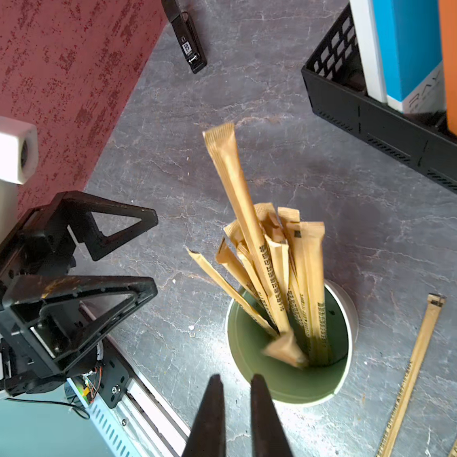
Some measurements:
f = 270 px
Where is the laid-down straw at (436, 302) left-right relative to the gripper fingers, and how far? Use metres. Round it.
right by 0.22 m
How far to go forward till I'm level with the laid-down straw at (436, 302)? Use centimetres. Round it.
18 cm
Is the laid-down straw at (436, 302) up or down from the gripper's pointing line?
down
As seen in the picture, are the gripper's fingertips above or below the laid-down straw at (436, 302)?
below
